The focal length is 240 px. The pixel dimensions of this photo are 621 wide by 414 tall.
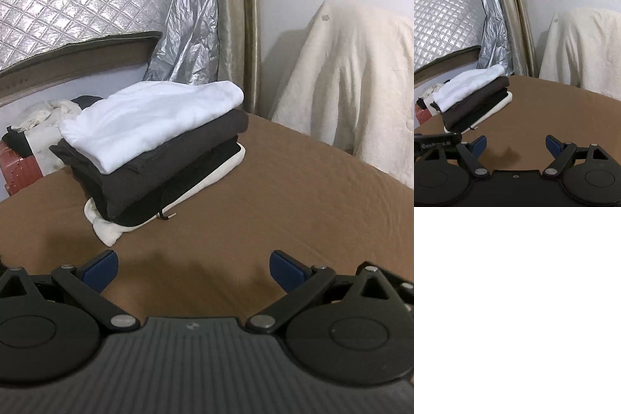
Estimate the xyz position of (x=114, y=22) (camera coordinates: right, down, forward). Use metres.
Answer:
(-0.309, -0.643, 0.600)

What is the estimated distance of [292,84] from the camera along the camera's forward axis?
926mm

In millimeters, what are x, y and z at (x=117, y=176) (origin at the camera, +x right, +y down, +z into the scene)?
(-133, -44, 336)

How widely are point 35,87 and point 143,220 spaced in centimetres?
77.6

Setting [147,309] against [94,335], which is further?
[147,309]

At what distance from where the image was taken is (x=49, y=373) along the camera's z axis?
1.41 inches

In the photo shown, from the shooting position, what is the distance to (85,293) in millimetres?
73

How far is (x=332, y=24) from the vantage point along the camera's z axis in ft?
2.230

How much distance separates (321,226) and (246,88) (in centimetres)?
107.5

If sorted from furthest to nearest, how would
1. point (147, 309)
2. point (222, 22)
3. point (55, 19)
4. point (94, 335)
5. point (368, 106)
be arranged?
point (222, 22)
point (368, 106)
point (55, 19)
point (147, 309)
point (94, 335)

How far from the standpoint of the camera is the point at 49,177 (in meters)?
0.535

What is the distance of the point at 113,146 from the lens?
13.19 inches

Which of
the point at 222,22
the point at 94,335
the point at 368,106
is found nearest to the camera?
the point at 94,335

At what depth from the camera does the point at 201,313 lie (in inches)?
11.96

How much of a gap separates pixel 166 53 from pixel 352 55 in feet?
2.732

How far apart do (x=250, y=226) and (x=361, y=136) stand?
67.2 centimetres

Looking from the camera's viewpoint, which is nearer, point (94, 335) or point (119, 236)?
point (94, 335)

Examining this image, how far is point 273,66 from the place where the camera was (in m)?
1.178

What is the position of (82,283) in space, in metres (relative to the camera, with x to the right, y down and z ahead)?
(-0.047, 0.030, 0.079)

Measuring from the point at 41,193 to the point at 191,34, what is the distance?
99.1 cm

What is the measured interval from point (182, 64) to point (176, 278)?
103.9cm

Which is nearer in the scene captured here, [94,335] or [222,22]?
[94,335]

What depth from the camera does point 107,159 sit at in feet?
1.065
